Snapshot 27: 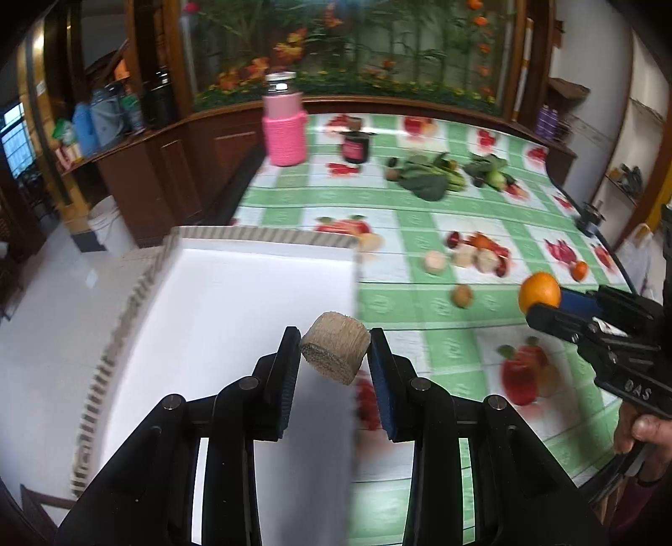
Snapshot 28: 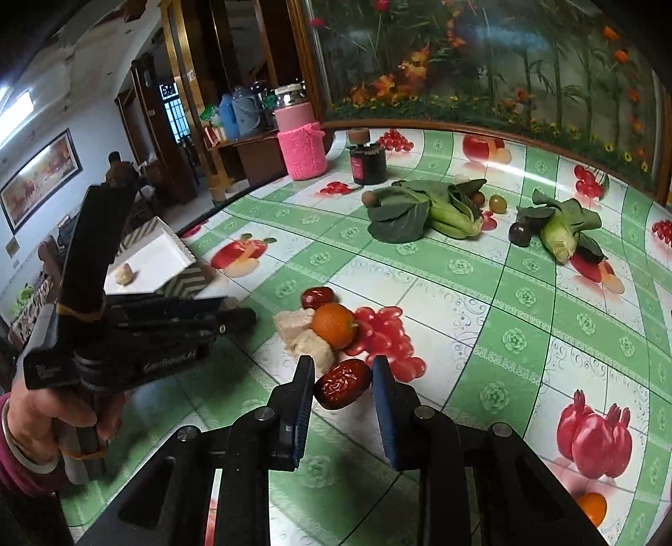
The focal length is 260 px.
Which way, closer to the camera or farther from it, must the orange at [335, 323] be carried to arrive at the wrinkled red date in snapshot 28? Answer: Closer.
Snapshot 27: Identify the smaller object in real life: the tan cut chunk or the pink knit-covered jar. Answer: The tan cut chunk.
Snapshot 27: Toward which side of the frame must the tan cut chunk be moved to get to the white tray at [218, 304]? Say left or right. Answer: Left.
